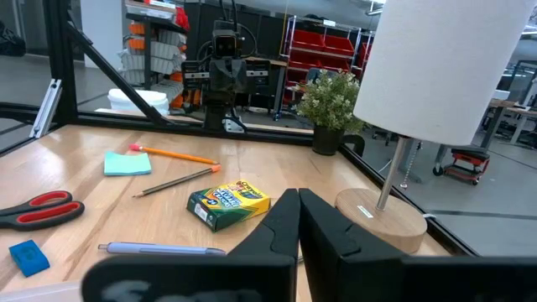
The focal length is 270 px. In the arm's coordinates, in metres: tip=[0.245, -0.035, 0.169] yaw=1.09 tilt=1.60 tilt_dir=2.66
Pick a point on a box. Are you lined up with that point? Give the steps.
Box: at (222, 205)
Spot straight below the gripper: below the image
Gap right in the image: about -0.056 m
Gap up in the image: about 0.246 m
Image right, in the arm's axes = (cos(yaw), sin(yaw)) = (cos(1.09), sin(1.09)) = (0.462, 0.887)
Image up, in the arm's axes = (-sin(yaw), cos(yaw)) = (-0.887, 0.462)
Move = gap right * image right + gap up * image up = -0.056 * (0.462, 0.887) + 0.246 * (-0.887, 0.462) = (-0.244, 0.064) m
New position = tip + move = (0.245, -0.035) + (-0.244, 0.064) = (0.001, 0.029) m
Distance to move = sqrt((-0.244)^2 + 0.064^2) = 0.252 m
Lined up (within 0.02 m)? 0.252 >= 0.02, so no
